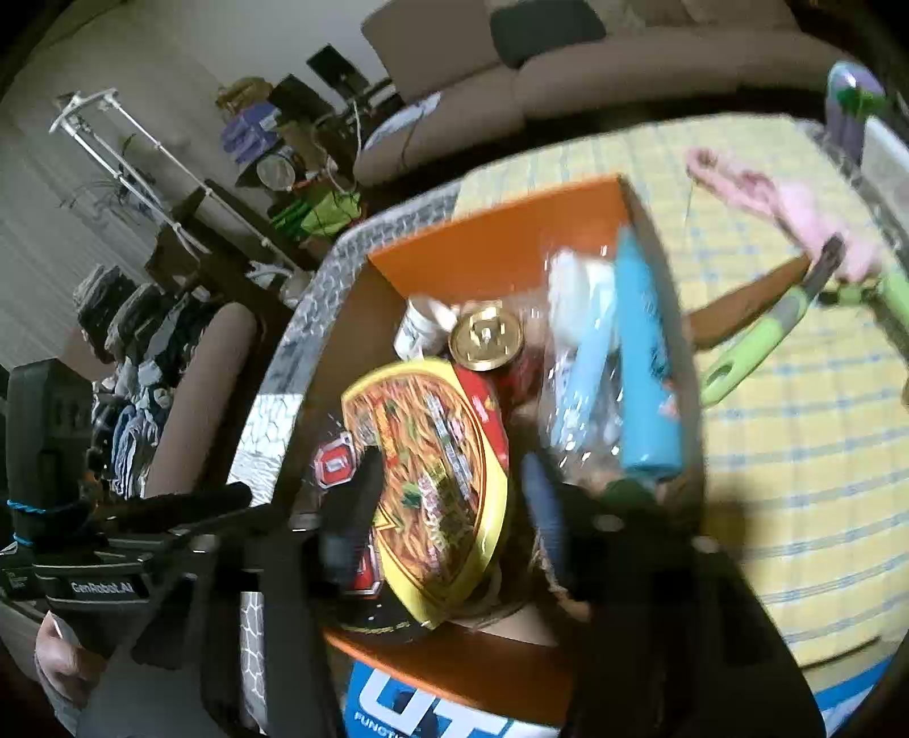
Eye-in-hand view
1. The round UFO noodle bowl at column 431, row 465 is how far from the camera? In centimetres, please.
around 16.6 cm
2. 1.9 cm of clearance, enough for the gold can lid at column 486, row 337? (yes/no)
no
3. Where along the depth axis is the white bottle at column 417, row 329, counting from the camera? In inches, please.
around 11.4 in
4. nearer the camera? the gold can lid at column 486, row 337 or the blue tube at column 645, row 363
the blue tube
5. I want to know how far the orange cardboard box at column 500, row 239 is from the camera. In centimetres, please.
around 26.6 cm
